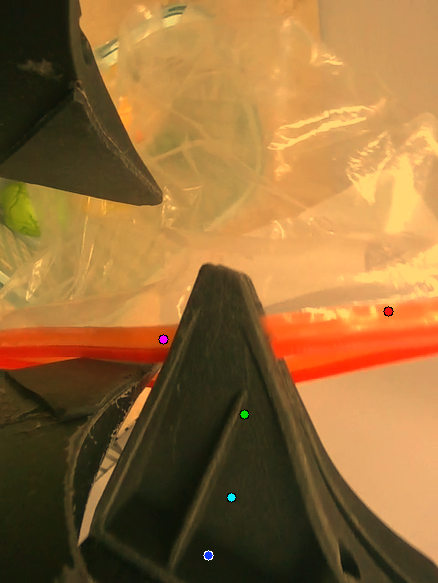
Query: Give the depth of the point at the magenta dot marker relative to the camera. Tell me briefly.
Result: Somewhere near 118 mm.
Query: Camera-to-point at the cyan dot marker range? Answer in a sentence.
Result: The camera is 96 mm from the point at the cyan dot marker.
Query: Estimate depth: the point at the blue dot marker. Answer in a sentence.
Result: It's about 95 mm away.
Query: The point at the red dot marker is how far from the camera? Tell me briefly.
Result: 99 mm, roughly.
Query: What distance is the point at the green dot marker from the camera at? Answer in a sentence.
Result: I'd say 95 mm.
